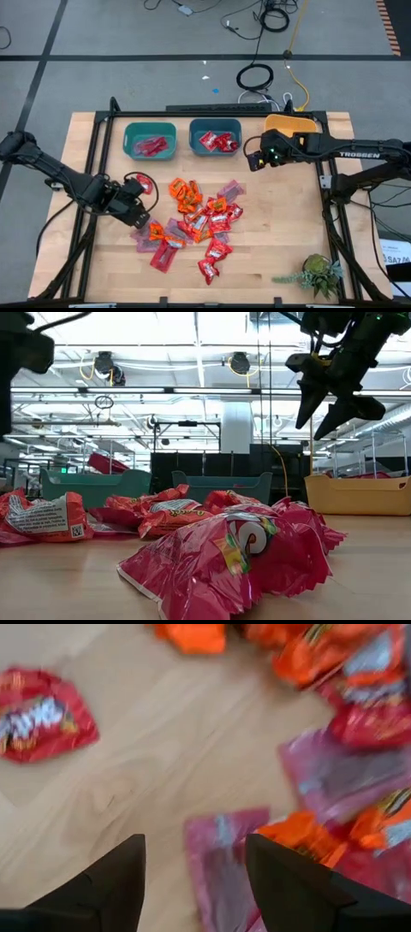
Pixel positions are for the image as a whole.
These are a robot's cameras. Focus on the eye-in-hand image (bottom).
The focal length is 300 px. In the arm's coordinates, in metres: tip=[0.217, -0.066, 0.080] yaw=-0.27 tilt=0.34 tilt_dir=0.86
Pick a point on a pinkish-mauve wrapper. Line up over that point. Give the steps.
Pinkish-mauve wrapper: pixel (217, 877)
Spot straight below the gripper: (161, 818)
Offset right in the image ≈ 0.038 m
Offset up in the image ≈ -0.040 m
Image right, in the arm's axes = (cos(yaw), sin(yaw)) = (cos(-0.27), sin(-0.27)) = (0.964, -0.267)
Image up, in the arm's axes = (-sin(yaw), cos(yaw)) = (0.267, 0.964)
Move = offset right * image right + offset up * image up = 0.038 * (0.964, -0.267) + (-0.040) * (0.267, 0.964) = (0.026, -0.049) m
Goal = tip + move = (0.217, -0.066) + (0.026, -0.049) = (0.243, -0.115) m
Length of the move = sqrt(0.026^2 + (-0.049)^2) = 0.055 m
Lined up already (within 0.02 m)? 0.055 >= 0.02, so no
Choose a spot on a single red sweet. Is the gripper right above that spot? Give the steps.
Single red sweet: pixel (19, 713)
Spot straight below the gripper: (161, 818)
Offset right in the image ≈ -0.085 m
Offset up in the image ≈ 0.066 m
Image right, in the arm's axes = (cos(yaw), sin(yaw)) = (cos(-0.27), sin(-0.27)) = (0.964, -0.267)
Image up, in the arm's axes = (-sin(yaw), cos(yaw)) = (0.267, 0.964)
Move = offset right * image right + offset up * image up = -0.085 * (0.964, -0.267) + 0.066 * (0.267, 0.964) = (-0.064, 0.086) m
Goal = tip + move = (0.217, -0.066) + (-0.064, 0.086) = (0.153, 0.020) m
Length of the move = sqrt((-0.064)^2 + 0.086^2) = 0.107 m
Lined up (within 0.02 m)? 0.107 >= 0.02, so no
